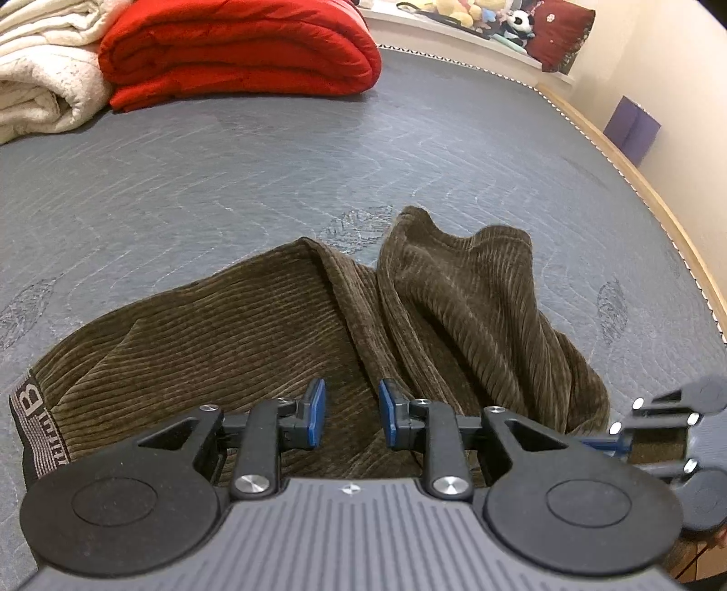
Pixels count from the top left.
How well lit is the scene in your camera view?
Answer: Bright and evenly lit.
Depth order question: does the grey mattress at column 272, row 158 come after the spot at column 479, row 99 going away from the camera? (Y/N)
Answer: N
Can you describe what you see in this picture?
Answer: A crumpled dark brown ribbed garment lies on a grey bed in front of a black gripper with blue fingertips, with a folded red blanket, cream bedding and some soft toys in the background.
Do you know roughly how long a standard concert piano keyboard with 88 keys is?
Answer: A full 88-key piano keyboard is roughly 1.2 metres long.
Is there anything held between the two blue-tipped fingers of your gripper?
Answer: No, nothing is gripped between them.
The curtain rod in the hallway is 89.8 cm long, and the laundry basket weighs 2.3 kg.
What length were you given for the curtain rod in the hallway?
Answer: 89.8 cm
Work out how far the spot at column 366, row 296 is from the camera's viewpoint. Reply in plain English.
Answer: Along the camera's viewing axis, the spot at column 366, row 296 is 33.3 centimetres out.
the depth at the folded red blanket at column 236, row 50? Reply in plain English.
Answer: The folded red blanket at column 236, row 50 is at a depth of 47.8 centimetres.
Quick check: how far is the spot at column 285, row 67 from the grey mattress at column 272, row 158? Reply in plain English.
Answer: The grey mattress at column 272, row 158 lies at a distance from the spot at column 285, row 67 of about 26.8 centimetres.
